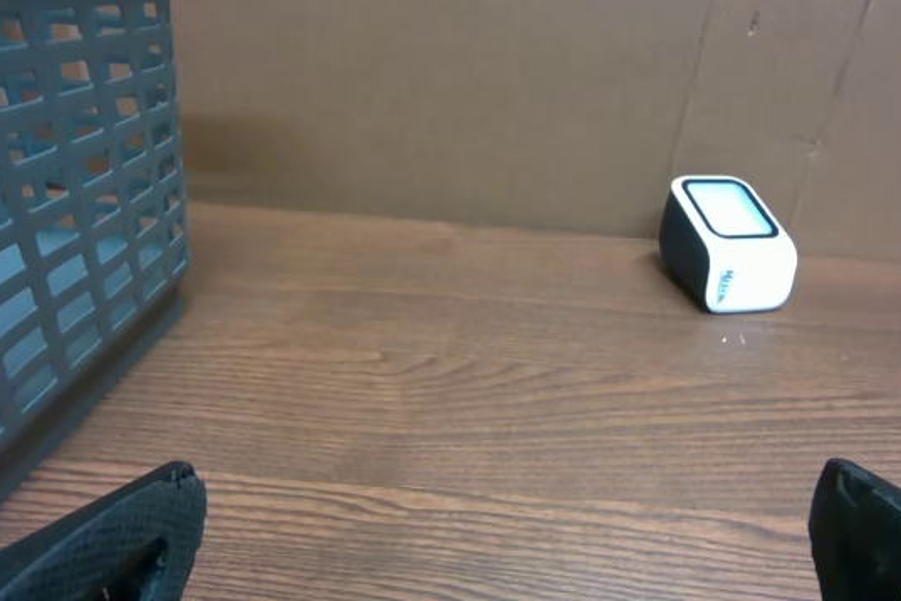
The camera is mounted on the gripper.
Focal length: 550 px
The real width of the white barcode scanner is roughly 12.2 centimeters.
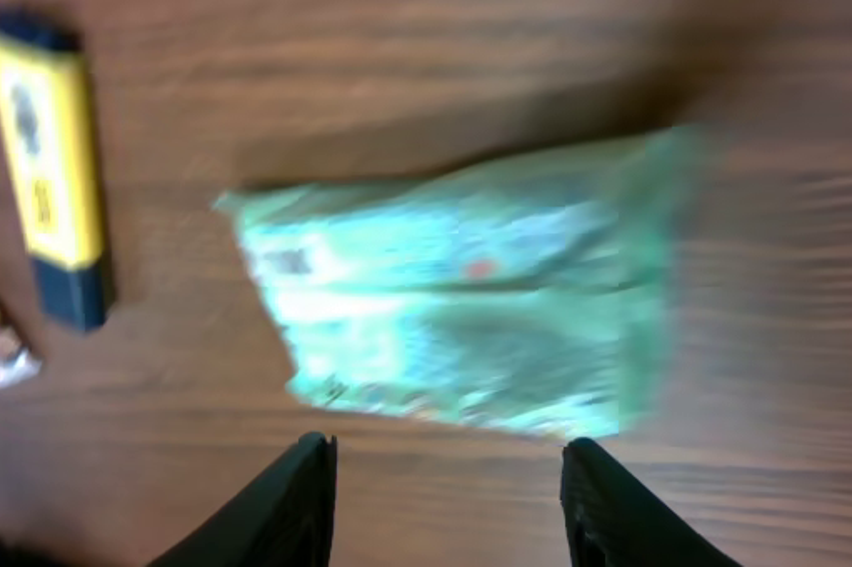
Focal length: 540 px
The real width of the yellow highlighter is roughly 3.0 centimeters.
